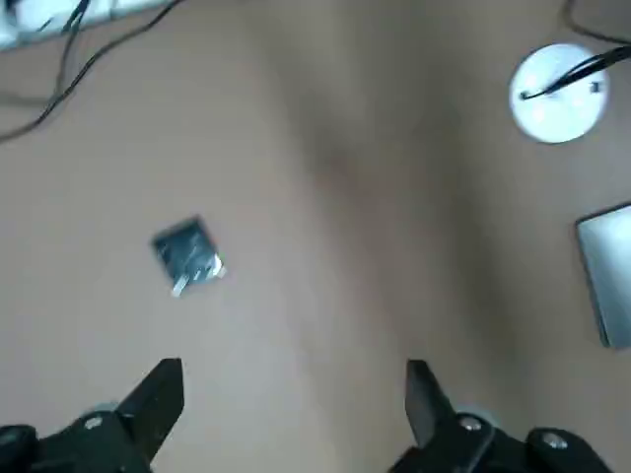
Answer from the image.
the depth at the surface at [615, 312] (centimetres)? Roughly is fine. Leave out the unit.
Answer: 59
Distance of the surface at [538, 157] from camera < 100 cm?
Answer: Yes.
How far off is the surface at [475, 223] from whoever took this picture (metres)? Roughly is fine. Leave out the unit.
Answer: 0.57
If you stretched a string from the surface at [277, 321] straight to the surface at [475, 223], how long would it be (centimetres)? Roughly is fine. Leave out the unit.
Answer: 33
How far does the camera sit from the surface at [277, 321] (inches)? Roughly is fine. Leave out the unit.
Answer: 22
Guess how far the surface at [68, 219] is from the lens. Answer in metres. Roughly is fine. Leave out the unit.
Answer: 0.53
